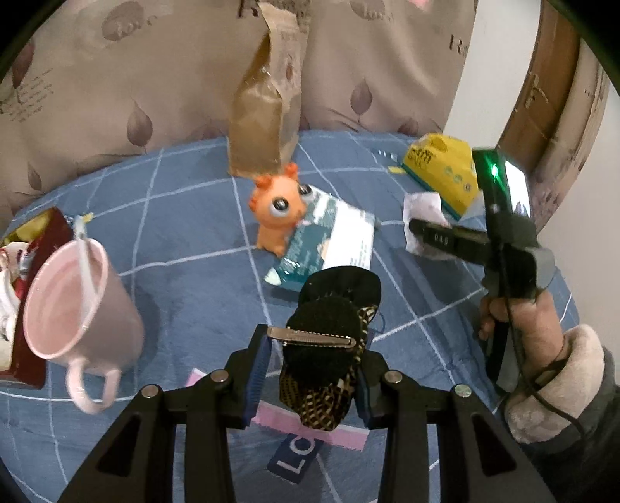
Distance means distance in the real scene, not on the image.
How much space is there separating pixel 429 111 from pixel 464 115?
196 millimetres

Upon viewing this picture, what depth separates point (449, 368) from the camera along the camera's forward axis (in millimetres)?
169

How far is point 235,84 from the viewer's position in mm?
310

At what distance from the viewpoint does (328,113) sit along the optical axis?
0.416 metres

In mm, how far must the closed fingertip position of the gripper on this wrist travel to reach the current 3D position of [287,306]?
67

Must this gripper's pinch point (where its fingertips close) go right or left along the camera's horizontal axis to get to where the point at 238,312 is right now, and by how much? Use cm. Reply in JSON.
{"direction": "left", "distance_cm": 5.5}

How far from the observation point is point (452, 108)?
425 mm

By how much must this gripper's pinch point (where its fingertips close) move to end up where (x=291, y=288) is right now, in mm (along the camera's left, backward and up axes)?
(11, -51, 18)

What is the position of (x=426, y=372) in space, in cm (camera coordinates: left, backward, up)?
(-10.1, -16.7, -8.9)

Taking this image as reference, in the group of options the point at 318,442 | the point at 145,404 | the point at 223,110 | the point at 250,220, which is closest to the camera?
the point at 145,404

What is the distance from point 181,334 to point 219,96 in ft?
1.276

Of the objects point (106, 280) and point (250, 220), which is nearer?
point (106, 280)

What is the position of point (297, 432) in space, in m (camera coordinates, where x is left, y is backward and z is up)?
(0.005, -0.134, -0.114)

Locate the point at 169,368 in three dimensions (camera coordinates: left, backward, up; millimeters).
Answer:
(104, -148, -79)

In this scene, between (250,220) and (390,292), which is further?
(250,220)

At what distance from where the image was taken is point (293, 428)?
135 millimetres

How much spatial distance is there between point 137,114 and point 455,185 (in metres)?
0.543

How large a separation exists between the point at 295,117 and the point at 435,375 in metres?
0.374

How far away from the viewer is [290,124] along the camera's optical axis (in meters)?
0.283

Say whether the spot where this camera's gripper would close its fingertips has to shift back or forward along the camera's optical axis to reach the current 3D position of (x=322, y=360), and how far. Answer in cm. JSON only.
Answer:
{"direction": "back", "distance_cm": 3.4}

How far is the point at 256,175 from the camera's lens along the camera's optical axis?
30.2 cm

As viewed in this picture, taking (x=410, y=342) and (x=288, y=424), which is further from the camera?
(x=410, y=342)

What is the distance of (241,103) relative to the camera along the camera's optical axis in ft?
0.723

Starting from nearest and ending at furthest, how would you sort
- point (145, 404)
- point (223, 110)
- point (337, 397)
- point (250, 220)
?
point (145, 404) < point (337, 397) < point (250, 220) < point (223, 110)

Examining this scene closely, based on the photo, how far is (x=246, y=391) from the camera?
0.071 meters

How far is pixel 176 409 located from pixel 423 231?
248 millimetres

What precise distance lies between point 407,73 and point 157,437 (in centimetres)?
60.7
